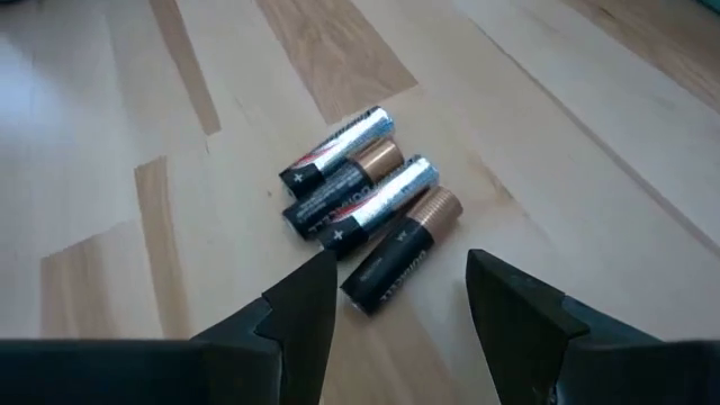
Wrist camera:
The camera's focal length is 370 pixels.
Moving the gripper left: does that take it toward the silver-and-black AA battery located at column 304, row 176? Answer: Yep
Which way — right or left — should the gripper move to back off from the copper-topped battery located at column 435, row 212? Answer: Left
Considering only up and down in the image, which one takes the gripper away from the silver-and-black AA battery located at column 304, row 176? Answer: Down
In this photo, would you say the Duracell battery located at column 386, row 268 is down or up from the silver-and-black AA battery located at column 304, row 176? Answer: Down
